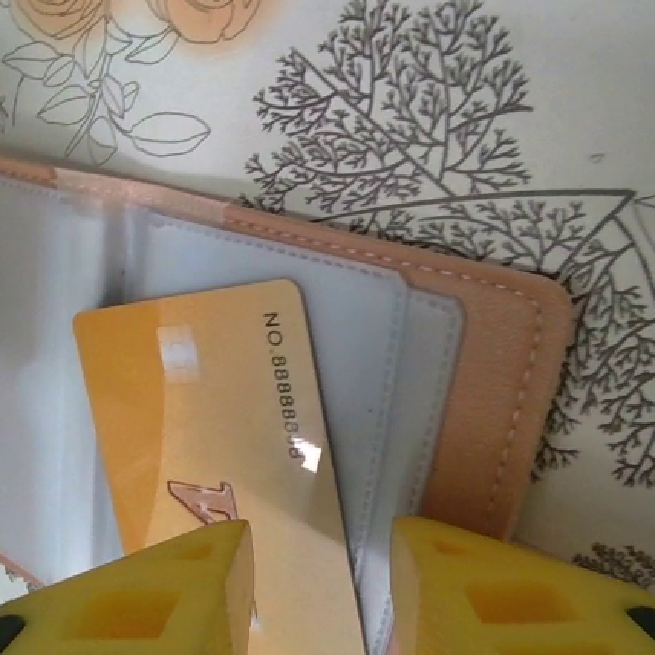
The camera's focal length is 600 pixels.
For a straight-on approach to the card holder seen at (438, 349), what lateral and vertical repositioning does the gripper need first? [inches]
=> The offset is 0.7 inches right and 1.1 inches up.
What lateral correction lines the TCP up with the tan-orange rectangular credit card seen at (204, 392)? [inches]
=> About 0.9 inches left.
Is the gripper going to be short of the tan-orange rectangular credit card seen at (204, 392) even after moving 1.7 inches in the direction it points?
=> No
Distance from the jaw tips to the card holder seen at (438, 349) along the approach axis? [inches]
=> Around 0.4 inches to go.
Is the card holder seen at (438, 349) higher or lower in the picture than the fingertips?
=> The card holder seen at (438, 349) is higher in the picture.
